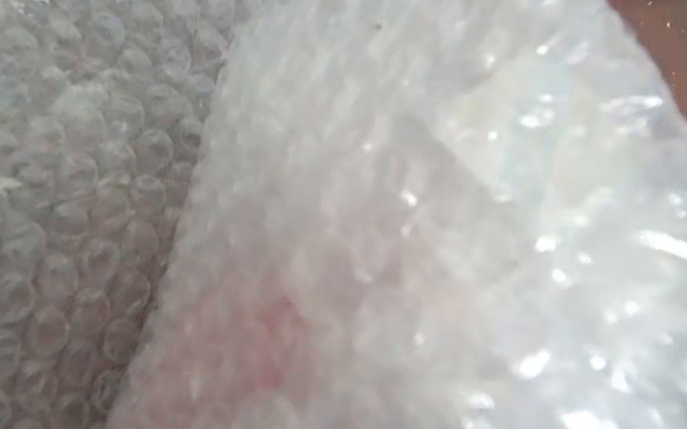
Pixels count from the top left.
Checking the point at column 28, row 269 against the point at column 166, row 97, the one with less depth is the point at column 28, row 269.
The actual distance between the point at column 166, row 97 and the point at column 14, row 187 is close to 4.2 cm.
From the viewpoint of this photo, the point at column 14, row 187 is 11.2 cm away.
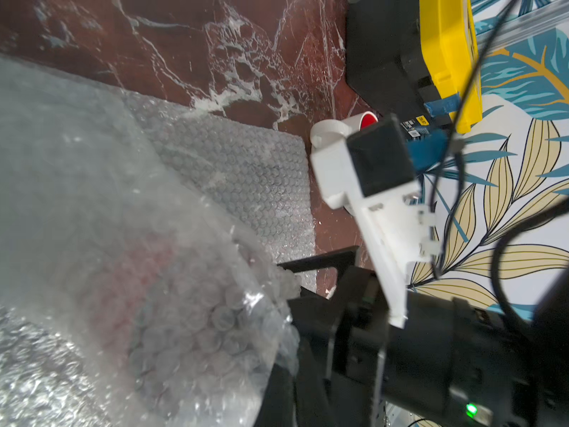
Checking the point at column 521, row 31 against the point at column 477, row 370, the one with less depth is the point at column 477, row 370.
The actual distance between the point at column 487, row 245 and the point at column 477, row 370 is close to 59.5 cm.
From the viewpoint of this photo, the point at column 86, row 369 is 15.9 cm away.
